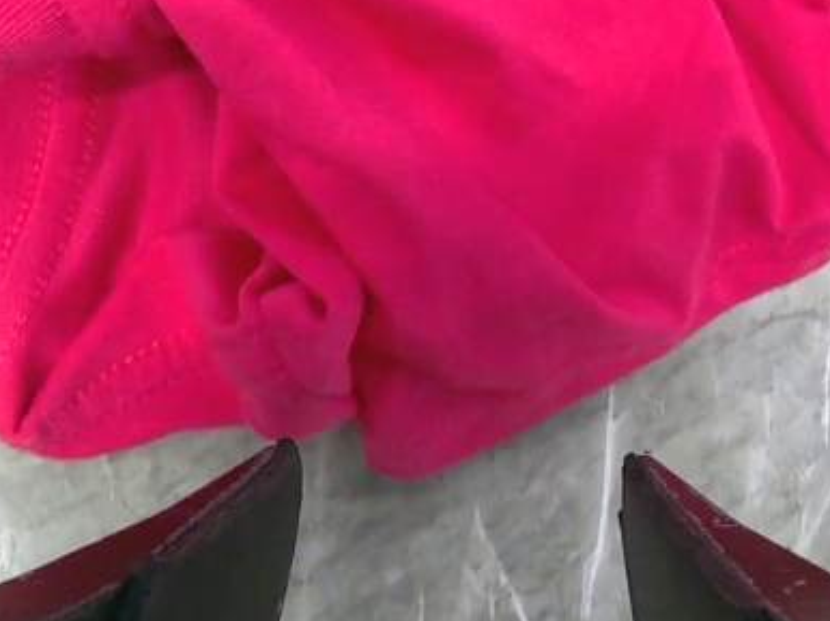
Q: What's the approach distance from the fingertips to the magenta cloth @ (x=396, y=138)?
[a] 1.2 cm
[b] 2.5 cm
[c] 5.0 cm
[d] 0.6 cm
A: c
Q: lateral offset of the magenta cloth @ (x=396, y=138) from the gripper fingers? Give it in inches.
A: left 0.5 in
